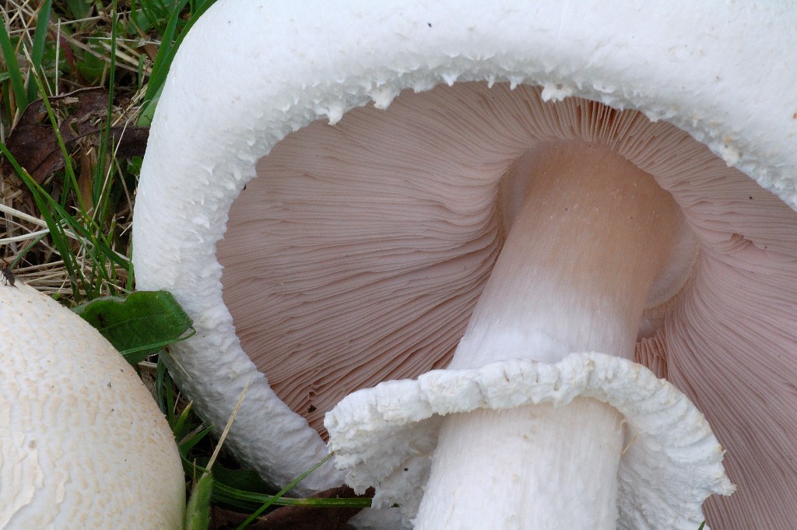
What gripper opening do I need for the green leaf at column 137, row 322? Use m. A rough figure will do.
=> 0.01 m
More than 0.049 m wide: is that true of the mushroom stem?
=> no
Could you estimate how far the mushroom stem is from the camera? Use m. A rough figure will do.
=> 0.16 m
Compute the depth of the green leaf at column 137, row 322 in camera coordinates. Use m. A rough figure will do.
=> 0.17 m
